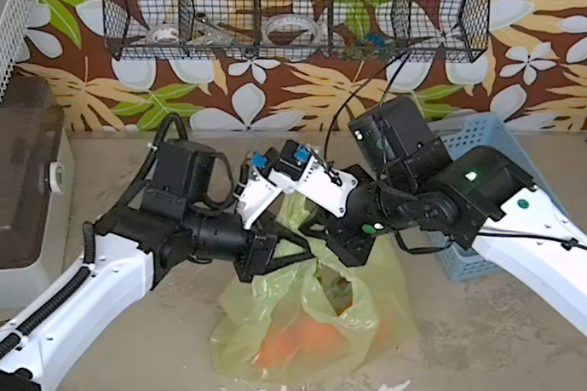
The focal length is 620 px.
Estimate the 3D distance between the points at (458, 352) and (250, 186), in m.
0.46
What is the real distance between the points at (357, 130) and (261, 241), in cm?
17.3
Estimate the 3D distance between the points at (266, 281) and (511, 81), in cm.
68.1
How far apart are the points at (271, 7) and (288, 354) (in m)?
0.55
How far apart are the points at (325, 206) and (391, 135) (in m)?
0.12
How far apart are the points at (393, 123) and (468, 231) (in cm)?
11.8
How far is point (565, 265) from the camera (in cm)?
49.6
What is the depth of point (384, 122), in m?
0.57
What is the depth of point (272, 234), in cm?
69.9
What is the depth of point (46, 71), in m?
1.15
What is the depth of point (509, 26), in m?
1.08
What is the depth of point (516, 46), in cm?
111.0
